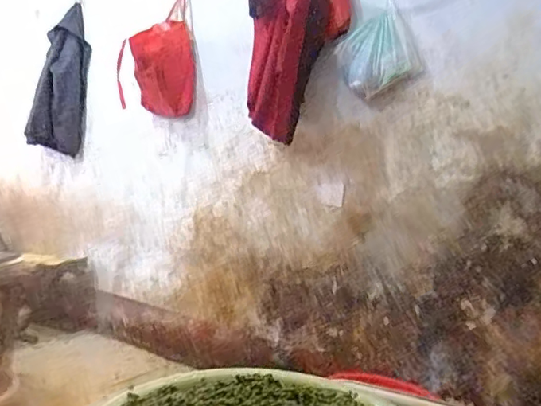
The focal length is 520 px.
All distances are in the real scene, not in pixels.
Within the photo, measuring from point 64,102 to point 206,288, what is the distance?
3.927 ft

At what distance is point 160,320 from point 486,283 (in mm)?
1347

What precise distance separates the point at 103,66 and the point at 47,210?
0.773 metres

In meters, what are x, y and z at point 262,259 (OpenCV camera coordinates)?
(-0.031, 0.216, 2.039)

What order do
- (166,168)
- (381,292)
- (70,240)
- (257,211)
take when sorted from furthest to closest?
(70,240)
(166,168)
(257,211)
(381,292)

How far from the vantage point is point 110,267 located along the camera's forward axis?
7.946 feet

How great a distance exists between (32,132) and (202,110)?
1036mm

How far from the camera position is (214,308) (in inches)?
85.02

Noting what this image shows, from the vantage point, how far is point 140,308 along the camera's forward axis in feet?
7.690

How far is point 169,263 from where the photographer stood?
2275mm

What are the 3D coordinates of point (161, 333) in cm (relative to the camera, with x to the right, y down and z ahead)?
(-46.4, 55.3, 228.1)

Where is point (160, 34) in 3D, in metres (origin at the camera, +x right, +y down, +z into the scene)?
(-0.457, -0.700, 2.173)

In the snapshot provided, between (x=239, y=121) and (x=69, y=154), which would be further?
(x=69, y=154)

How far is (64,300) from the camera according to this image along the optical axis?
7.961 feet

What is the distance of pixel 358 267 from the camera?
184.1 centimetres

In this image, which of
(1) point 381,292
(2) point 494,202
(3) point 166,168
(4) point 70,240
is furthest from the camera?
(4) point 70,240

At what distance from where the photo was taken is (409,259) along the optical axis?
1.749 meters

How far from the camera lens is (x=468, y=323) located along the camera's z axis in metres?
1.673

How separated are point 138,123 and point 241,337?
1035 millimetres

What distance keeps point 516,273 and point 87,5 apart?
2.180 m

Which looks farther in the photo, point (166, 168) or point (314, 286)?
point (166, 168)

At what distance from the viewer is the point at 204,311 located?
85.96 inches

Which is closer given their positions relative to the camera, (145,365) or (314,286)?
(314,286)
